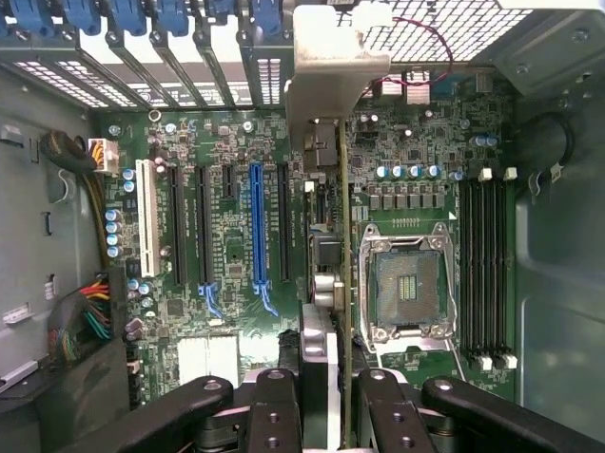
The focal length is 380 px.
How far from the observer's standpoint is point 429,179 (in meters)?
0.29

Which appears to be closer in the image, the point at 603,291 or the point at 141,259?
the point at 603,291

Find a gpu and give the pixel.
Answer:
[332,84]

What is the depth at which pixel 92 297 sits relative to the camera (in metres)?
0.25

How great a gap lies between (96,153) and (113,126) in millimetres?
35

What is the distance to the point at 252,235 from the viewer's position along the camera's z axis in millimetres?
285

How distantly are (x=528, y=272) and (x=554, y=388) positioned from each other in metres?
0.09

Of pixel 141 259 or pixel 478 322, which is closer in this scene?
pixel 141 259

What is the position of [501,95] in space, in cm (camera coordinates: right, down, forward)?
(15.8, -10.4, 29.7)

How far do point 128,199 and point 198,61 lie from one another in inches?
5.05

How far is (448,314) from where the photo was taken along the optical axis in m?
0.30

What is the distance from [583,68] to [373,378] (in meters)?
0.21

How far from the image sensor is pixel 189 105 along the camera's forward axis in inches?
10.90

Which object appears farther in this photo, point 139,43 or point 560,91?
point 560,91

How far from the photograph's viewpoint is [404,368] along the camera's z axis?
299mm

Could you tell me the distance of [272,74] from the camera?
0.22 m

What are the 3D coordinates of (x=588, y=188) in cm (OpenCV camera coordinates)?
(17.6, -2.3, 22.9)

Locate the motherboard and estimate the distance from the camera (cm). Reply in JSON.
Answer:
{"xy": [235, 150], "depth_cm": 28.6}

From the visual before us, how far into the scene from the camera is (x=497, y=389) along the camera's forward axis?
30.5 cm
